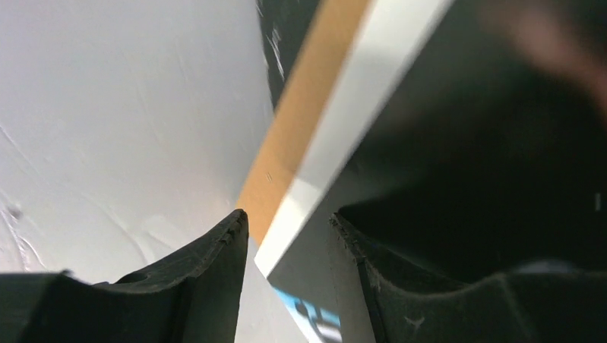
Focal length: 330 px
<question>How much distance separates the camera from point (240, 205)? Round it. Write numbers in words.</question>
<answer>twenty-five centimetres</answer>
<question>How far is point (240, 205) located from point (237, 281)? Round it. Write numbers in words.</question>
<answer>thirteen centimetres</answer>
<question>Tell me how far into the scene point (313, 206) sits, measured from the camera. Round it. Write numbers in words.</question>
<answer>seventeen centimetres</answer>
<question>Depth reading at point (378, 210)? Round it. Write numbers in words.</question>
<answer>thirteen centimetres</answer>
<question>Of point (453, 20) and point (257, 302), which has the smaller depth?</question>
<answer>point (453, 20)</answer>
